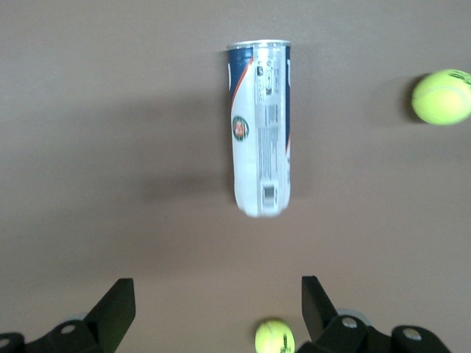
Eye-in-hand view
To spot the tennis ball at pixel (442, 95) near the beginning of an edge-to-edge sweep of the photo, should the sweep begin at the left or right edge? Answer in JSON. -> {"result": "right"}
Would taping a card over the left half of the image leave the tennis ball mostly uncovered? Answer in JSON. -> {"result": "yes"}
